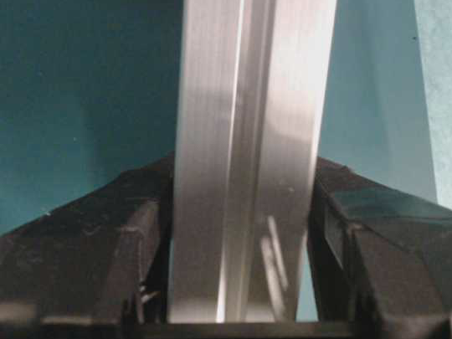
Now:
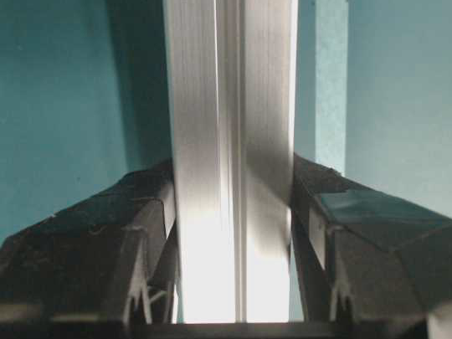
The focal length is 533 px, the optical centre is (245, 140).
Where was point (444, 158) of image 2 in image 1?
out of view
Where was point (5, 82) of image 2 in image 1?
[62, 173]
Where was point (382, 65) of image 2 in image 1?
out of view
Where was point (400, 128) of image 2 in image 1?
out of view
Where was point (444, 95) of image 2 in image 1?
out of view
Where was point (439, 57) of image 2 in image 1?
out of view
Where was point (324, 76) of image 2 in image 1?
[440, 124]
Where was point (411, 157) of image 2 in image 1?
out of view
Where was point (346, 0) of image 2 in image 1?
out of view
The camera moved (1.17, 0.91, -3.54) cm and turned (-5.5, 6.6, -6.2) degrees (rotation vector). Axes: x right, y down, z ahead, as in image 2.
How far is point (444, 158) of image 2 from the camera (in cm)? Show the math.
In image 1: out of view, so can't triangulate
Depth: about 21.0 cm
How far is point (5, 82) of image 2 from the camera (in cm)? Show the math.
In image 1: (62, 173)
Lens distortion: small
Without the rotation = (62, 173) rotated by (5.5, -6.6, 6.2) degrees = (-10, 98)
Parallax in y = 98 - 82 = 16 px
Pixels from centre = 98 - 140 = -42 px
Depth = (focal length * move down - pixels from centre * move ahead) / parallax = (533 * 0.91 - (-42) * (-3.54)) / 16 = (485.03 - 148.68) / 16 = 336.35 / 16 = 21.0 cm
